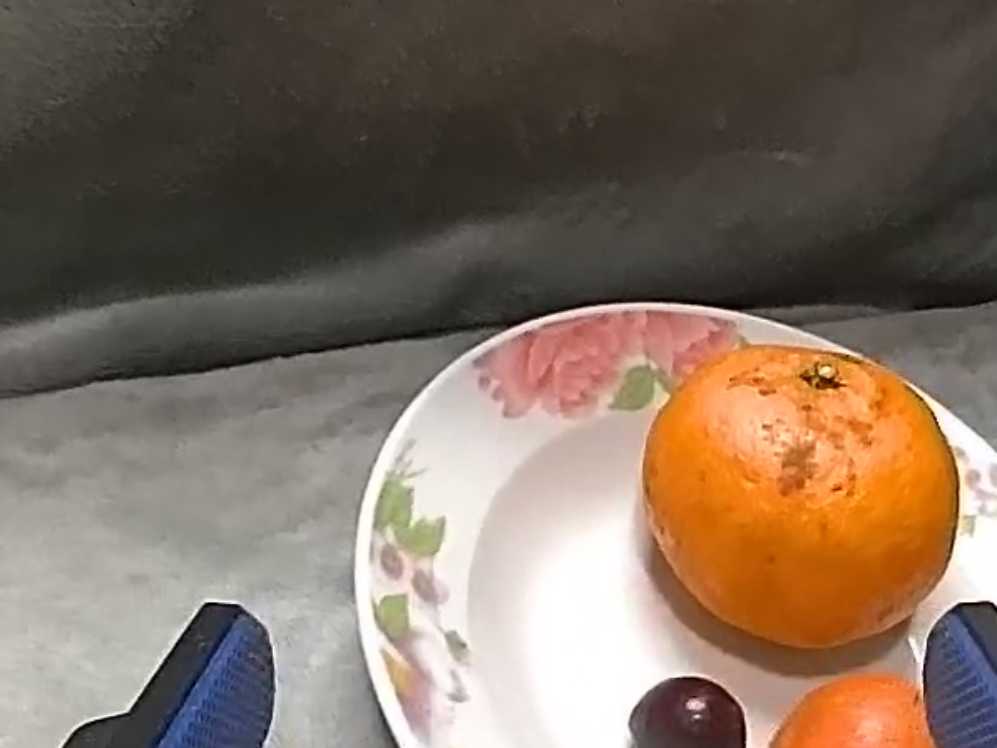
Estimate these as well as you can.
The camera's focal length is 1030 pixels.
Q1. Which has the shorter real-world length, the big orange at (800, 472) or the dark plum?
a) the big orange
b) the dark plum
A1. b

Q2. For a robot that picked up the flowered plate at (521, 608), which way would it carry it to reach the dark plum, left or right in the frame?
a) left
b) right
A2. b

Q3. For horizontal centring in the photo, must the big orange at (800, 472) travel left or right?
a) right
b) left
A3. b

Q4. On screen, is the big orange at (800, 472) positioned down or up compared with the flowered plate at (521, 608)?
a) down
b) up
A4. b

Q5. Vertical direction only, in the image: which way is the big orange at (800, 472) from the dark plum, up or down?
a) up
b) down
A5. a

